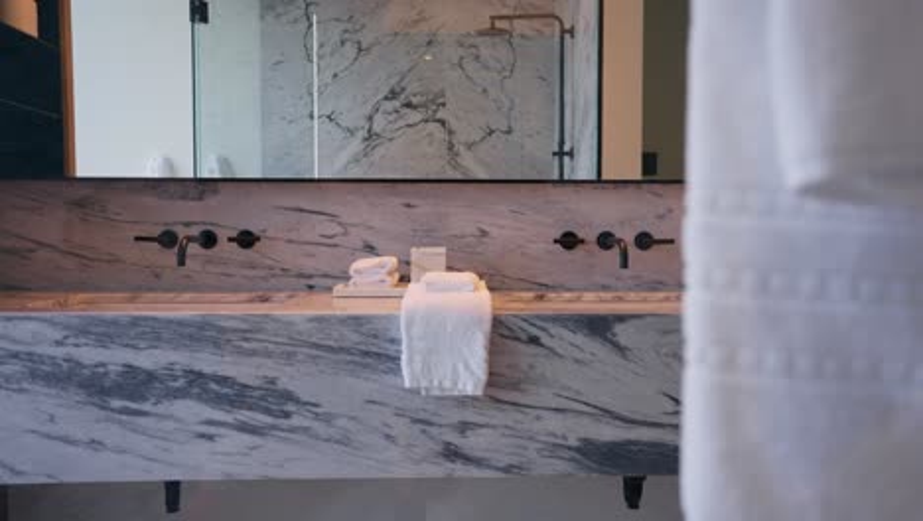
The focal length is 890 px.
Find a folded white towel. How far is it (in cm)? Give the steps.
Position in the image: (446, 340)
Edge pixels: (446, 293), (446, 395)
Span in the image = 395 - 293 = 102 px
True span: about 23.5 cm
Distance from the camera = focal length * true span / span in the image = 890 * 23.5 / 102 = 205.0 cm
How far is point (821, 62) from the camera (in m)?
0.813
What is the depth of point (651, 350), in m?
2.073
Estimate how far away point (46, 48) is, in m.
2.526
